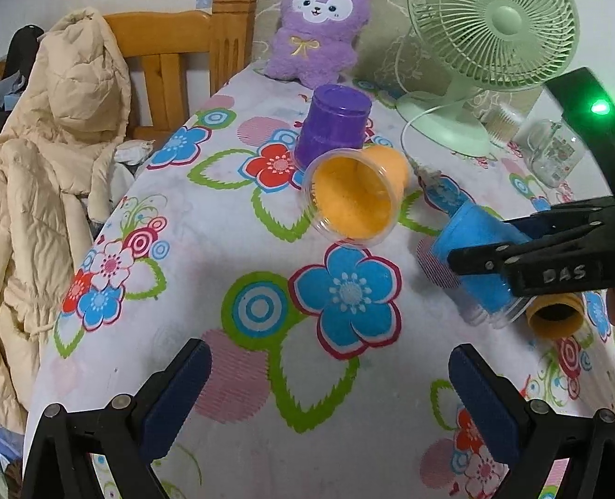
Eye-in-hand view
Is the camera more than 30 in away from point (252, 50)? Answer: no
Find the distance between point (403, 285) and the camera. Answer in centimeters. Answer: Roughly 22 cm from the viewpoint.
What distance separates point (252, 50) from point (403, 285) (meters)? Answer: roughly 0.50 m
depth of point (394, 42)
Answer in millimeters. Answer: The depth is 390 mm.
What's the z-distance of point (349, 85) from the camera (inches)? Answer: Looks like 17 in.
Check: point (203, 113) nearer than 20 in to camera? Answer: yes
